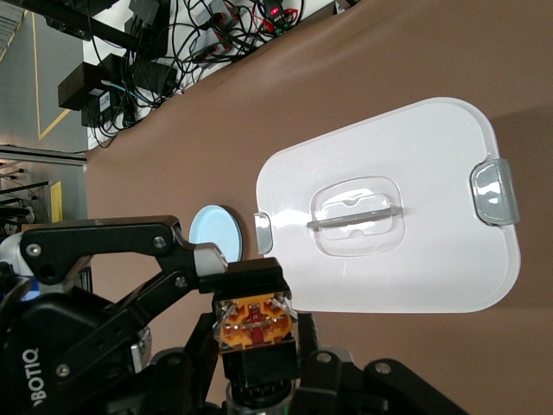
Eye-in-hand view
- Which is closer to where the photo was taken from, the spot at pixel 346,284 or the spot at pixel 96,118? Reply in plain English.
- The spot at pixel 346,284 is closer to the camera.
- What is the depth separation between the spot at pixel 486,390 and the spot at pixel 244,179, the farther of the two? Reply in plain English.
- 29.9 centimetres farther.
- What's the camera's distance to the spot at pixel 329,370? Reply in plain English.
- 10.9 centimetres or so.
- Are the camera and the spot at pixel 482,40 separated by more than 20 centimetres? True or false?
- True
